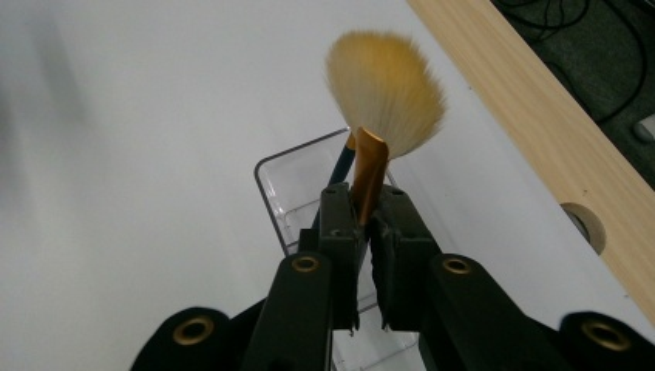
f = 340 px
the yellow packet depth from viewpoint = not visible
fan brush pixel = (386, 85)
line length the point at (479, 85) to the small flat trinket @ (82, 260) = not found
distance camera to the point at (132, 158) = 10.9 inches
